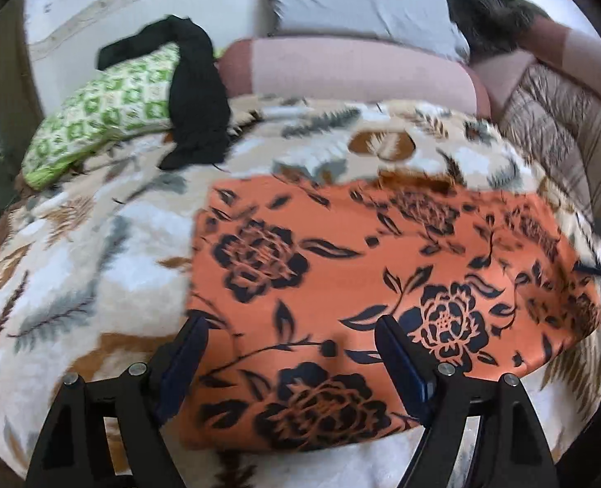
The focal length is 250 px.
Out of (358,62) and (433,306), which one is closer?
(433,306)

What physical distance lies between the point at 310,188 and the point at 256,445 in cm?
22.4

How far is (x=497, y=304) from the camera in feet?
0.508

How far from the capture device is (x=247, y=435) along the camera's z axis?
0.363 feet

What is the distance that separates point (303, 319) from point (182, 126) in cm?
41.0

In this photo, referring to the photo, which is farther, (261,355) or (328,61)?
(328,61)

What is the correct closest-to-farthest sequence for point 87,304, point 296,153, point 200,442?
point 200,442 < point 87,304 < point 296,153

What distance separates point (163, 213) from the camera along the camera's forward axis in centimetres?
25.4

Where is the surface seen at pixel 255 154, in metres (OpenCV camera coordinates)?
(-0.072, -0.146, 0.389)

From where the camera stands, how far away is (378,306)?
0.165m

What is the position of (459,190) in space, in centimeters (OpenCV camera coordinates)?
(20.5, -6.9, 27.4)

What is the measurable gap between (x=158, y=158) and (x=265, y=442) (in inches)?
17.80

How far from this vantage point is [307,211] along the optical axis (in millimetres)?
226

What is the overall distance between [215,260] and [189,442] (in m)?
0.143

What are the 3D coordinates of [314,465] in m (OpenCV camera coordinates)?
(0.011, 0.138, 0.113)

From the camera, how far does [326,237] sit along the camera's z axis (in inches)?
8.15

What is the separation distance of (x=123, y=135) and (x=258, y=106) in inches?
11.56

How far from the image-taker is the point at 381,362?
0.472 ft

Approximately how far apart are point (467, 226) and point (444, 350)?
135 mm

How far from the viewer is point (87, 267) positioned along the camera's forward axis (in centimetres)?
21.7

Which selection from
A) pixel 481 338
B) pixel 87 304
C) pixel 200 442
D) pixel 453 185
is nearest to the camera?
pixel 200 442

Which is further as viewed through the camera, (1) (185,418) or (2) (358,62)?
(2) (358,62)

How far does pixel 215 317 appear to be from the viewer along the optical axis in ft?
0.545
